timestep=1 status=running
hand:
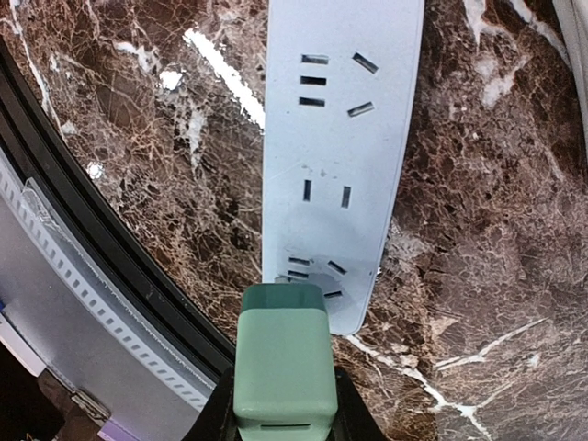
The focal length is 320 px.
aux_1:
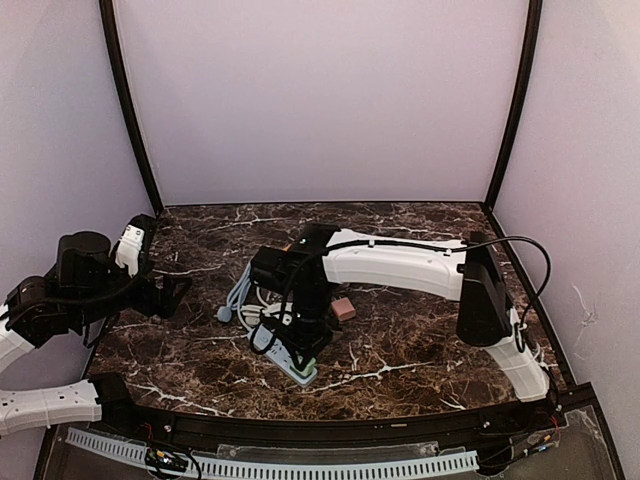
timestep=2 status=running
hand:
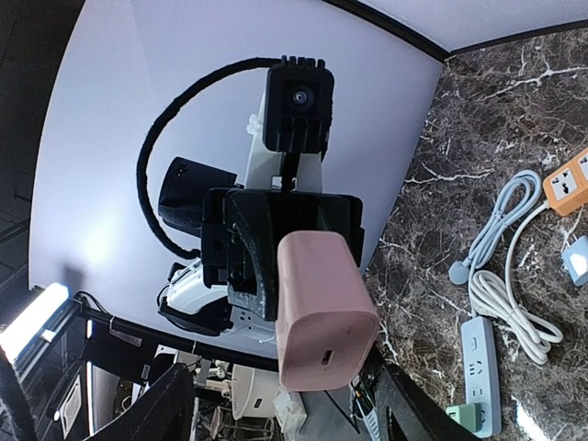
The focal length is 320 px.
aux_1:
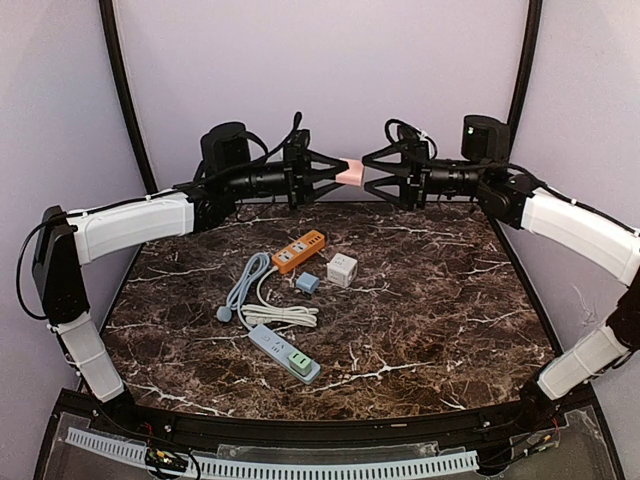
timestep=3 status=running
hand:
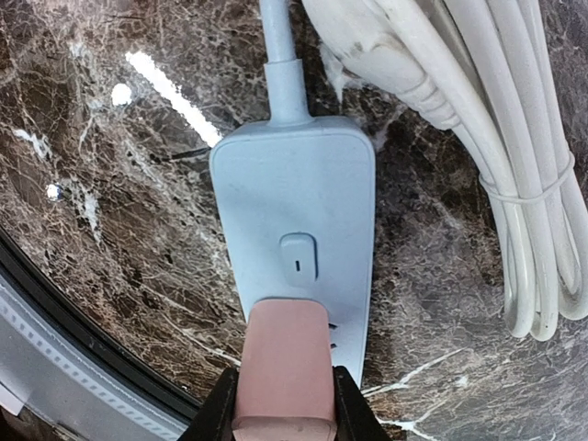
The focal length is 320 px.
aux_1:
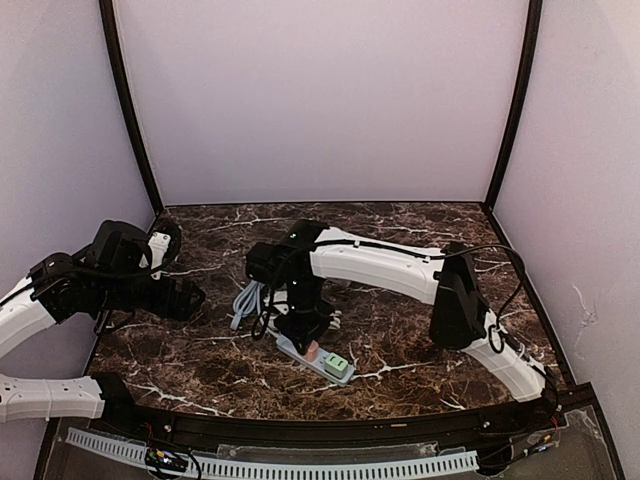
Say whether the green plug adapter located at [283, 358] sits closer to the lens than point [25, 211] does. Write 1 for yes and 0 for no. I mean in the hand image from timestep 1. 1
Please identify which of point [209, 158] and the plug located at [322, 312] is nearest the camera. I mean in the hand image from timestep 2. The plug located at [322, 312]
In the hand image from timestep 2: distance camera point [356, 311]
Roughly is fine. 8 centimetres
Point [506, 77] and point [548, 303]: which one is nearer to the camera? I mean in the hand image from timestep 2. Point [548, 303]
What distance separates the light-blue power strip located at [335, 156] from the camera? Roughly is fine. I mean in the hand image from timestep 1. 9 centimetres
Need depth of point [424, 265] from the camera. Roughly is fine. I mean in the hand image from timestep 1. 13 centimetres
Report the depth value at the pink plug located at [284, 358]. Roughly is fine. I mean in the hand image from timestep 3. 8 centimetres
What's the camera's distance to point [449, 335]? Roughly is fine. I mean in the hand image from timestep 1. 15 centimetres
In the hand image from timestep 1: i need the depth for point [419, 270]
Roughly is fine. 13 centimetres
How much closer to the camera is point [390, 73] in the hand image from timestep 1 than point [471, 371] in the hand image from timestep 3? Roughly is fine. 8 centimetres
